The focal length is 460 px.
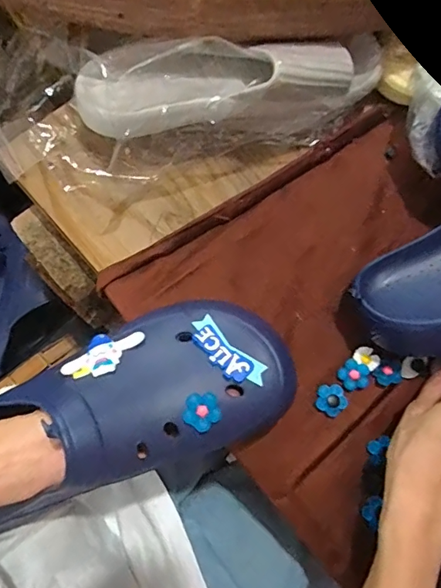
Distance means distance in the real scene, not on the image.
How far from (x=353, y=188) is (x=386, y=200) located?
3.3cm

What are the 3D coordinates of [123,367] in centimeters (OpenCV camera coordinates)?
(-6.6, 5.0, 31.7)

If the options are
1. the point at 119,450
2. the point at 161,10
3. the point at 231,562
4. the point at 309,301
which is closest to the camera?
the point at 119,450

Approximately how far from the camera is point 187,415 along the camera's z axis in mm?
300

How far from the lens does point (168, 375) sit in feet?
1.05

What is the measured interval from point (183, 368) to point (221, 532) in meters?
0.24

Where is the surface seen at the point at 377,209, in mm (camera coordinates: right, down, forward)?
(147, -78, 432)

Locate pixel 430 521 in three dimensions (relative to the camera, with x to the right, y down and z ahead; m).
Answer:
(0.139, 0.151, 0.309)

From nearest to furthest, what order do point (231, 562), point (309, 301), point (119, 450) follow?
point (119, 450) < point (309, 301) < point (231, 562)

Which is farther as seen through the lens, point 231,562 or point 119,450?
point 231,562

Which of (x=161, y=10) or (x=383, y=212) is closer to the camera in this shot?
(x=161, y=10)

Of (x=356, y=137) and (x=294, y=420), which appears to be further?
(x=356, y=137)

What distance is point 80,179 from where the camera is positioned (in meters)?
0.40

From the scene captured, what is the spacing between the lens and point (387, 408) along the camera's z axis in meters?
0.39

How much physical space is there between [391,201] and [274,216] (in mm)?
113

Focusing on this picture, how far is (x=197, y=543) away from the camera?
45.7 cm

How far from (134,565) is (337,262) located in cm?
33.1

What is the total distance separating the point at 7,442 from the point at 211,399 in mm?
134

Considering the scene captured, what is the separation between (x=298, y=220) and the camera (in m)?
0.42

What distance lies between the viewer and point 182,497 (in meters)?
0.49

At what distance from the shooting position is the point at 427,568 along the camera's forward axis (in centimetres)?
30.1

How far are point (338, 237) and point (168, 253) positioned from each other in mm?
154

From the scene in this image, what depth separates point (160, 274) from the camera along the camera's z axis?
0.40 m
